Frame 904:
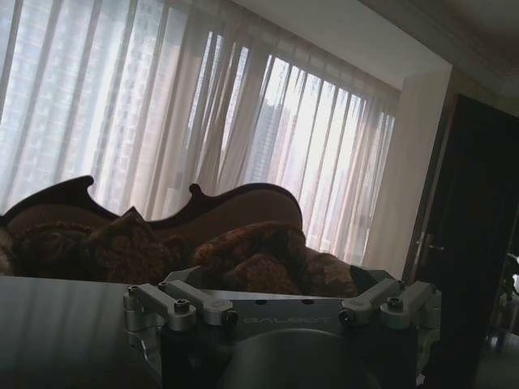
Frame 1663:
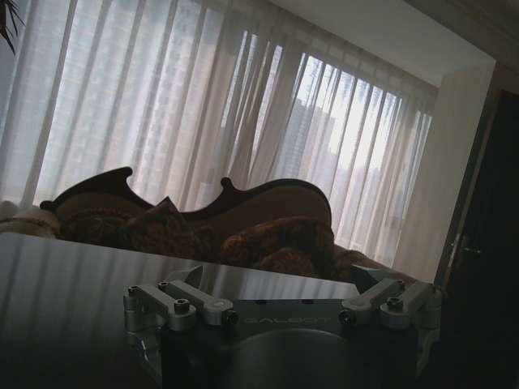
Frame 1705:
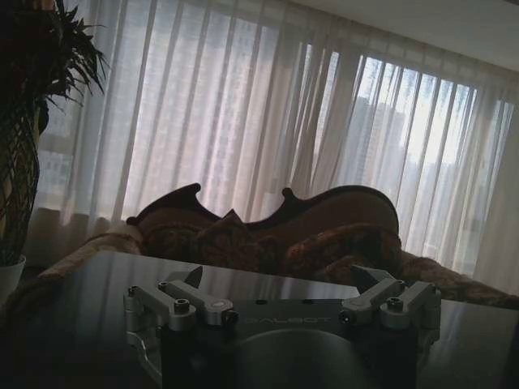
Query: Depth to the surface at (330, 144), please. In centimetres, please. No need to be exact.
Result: Around 260 centimeters.
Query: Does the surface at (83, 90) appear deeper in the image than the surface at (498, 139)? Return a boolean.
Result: false
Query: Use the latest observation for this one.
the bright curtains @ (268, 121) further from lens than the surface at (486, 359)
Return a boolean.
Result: true
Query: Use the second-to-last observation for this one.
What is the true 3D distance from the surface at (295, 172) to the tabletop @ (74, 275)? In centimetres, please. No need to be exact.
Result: They're about 241 centimeters apart.
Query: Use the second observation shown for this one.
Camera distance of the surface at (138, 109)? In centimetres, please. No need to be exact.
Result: I'd say 220 centimeters.
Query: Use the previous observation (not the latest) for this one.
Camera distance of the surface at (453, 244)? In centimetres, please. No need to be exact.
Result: I'd estimate 218 centimeters.
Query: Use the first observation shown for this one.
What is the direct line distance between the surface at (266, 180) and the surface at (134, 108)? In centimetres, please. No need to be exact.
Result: Around 116 centimeters.
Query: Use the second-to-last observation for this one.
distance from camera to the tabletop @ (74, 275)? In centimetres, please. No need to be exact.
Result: 40 centimeters.
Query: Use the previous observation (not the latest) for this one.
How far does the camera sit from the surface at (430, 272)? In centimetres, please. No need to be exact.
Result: About 230 centimeters.
